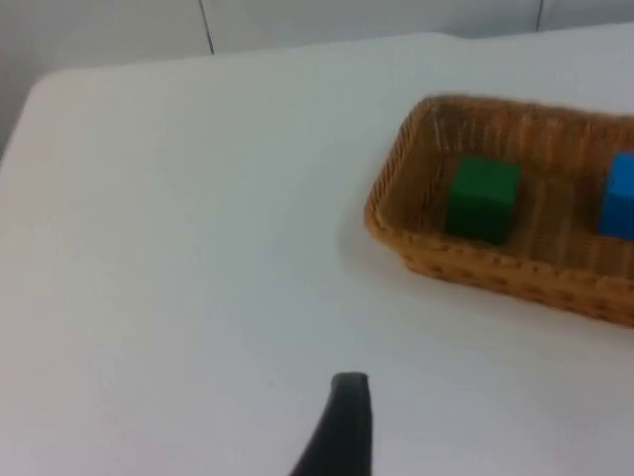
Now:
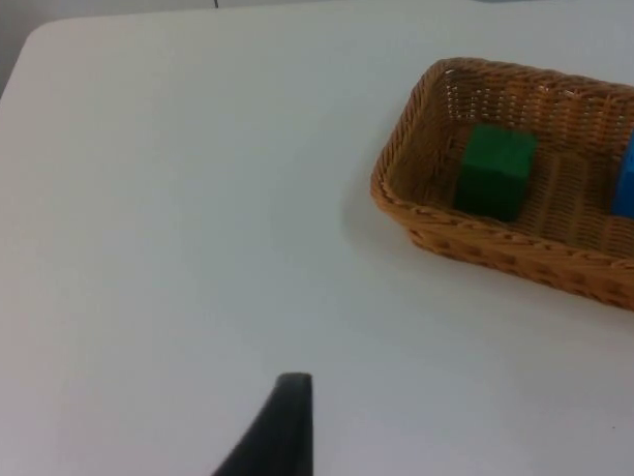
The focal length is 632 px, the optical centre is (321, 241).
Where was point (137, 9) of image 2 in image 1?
[136, 58]
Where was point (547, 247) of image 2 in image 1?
[535, 269]
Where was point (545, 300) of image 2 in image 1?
[537, 319]
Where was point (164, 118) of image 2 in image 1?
[166, 160]
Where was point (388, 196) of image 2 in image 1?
[381, 225]
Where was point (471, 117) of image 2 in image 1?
[458, 148]
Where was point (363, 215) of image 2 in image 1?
[359, 245]
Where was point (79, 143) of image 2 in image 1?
[84, 186]
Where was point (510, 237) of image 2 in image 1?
[499, 261]
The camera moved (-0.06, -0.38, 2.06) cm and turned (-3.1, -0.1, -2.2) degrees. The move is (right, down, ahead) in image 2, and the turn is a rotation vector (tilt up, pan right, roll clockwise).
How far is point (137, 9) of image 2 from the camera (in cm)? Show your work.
Match in image 1: (136, 58)
Lens distortion: small
Without the rotation = (136, 58) rotated by (3.1, 0.1, 2.2) degrees = (142, 13)
Parallax in x = 142 − 137 = 5 px, too small to triangulate
Depth ≈ 72.5 cm
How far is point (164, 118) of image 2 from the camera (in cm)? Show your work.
Match in image 1: (166, 160)
Lens distortion: small
Without the rotation = (166, 160) rotated by (3.1, 0.1, 2.2) degrees = (170, 119)
Parallax in x = 170 − 164 = 6 px, too small to triangulate
Depth ≈ 61.0 cm
